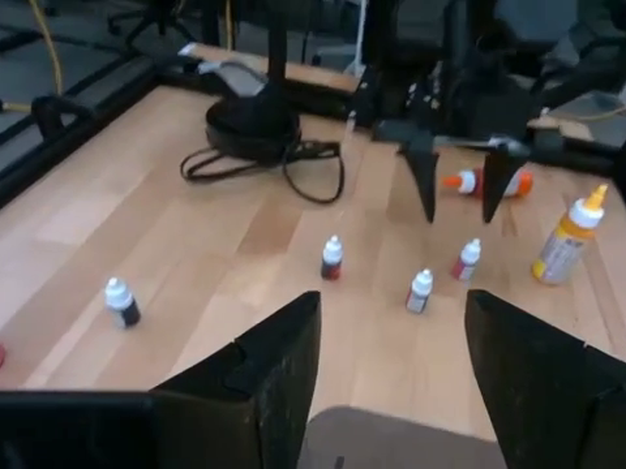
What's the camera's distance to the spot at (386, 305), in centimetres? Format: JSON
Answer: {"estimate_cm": 39.8}
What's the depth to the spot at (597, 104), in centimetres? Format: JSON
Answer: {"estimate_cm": 282.8}
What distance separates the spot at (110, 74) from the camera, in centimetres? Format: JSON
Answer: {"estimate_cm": 251.3}
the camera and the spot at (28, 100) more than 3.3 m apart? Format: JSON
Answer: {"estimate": false}
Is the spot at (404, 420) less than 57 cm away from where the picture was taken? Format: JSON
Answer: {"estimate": true}
